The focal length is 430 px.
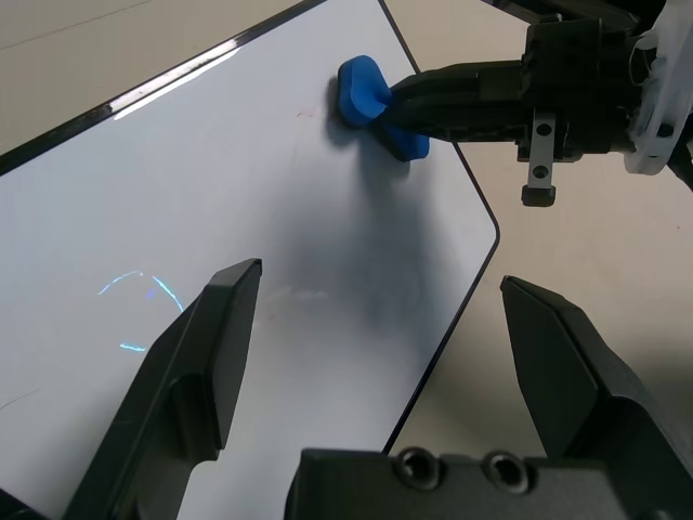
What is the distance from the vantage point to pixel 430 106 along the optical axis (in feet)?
0.750

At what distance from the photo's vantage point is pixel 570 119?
0.645 feet

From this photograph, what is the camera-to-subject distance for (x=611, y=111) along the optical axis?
0.189 metres

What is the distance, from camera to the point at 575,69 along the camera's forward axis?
19.0cm

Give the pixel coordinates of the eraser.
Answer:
(373,99)

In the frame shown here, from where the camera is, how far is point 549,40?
0.195m

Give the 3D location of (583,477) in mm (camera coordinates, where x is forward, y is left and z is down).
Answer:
(59, -33, 30)

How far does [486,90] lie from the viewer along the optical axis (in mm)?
211

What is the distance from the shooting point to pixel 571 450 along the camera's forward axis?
0.087m

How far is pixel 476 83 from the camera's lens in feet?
0.703

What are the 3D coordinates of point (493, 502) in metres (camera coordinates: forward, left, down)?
(0.055, -0.019, 0.031)
